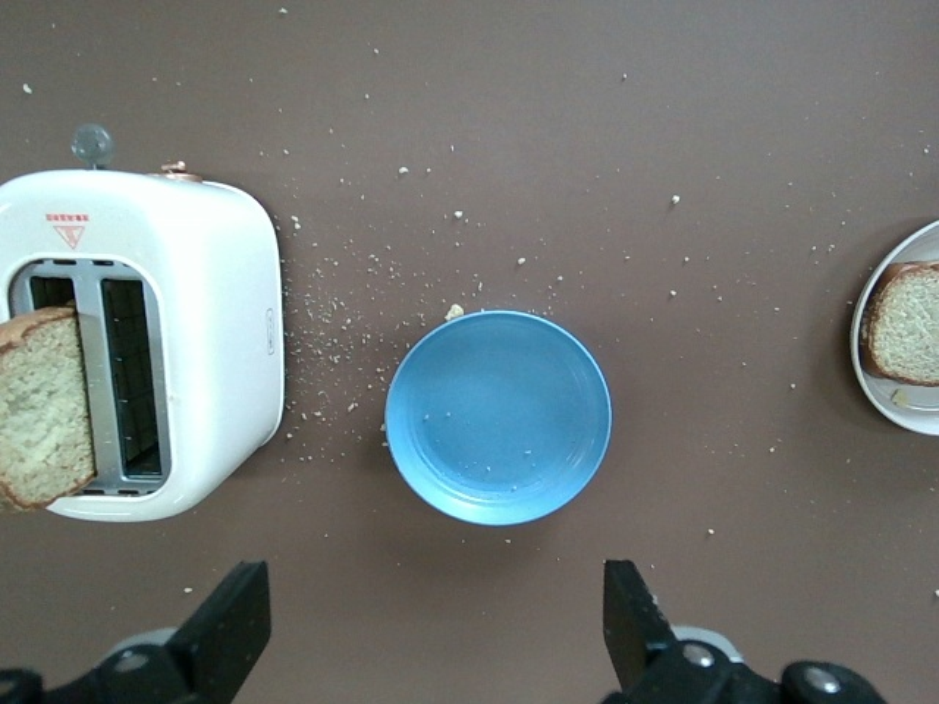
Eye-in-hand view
Q1. To come at the white toaster from its side facing the gripper, should you approach it from its right or left, in the camera's view?
A1. Right.

Q2. Sideways bump of the white toaster with the gripper: leading edge is right or left, camera view?
A2. Left.

